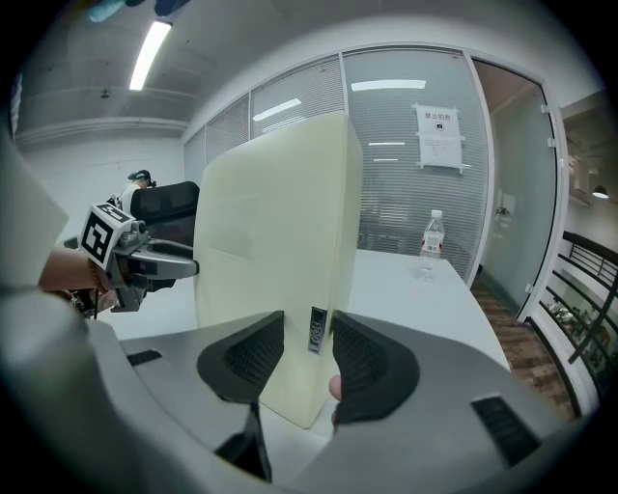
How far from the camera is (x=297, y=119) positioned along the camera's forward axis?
1088mm

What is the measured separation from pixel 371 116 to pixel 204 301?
1374 mm

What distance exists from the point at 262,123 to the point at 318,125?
1.730 m

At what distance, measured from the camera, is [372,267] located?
52.1cm

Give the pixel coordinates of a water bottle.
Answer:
(431, 243)

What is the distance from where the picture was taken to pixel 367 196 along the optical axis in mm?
1056

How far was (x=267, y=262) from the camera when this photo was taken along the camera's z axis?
118mm

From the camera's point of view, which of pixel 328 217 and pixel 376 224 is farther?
pixel 376 224

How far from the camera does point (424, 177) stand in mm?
819

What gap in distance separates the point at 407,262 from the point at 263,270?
605 millimetres

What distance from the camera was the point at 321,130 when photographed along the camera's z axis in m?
0.098

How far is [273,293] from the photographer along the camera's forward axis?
0.382ft

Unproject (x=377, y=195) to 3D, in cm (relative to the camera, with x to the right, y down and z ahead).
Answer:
(50.8, -37.1, 102.1)

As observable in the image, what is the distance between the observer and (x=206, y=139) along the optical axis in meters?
1.728

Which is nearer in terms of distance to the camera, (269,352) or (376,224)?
(269,352)

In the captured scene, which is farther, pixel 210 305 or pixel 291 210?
pixel 210 305

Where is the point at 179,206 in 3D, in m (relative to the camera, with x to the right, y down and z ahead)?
(-0.618, -0.178, 0.546)

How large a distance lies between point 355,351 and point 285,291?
66 mm
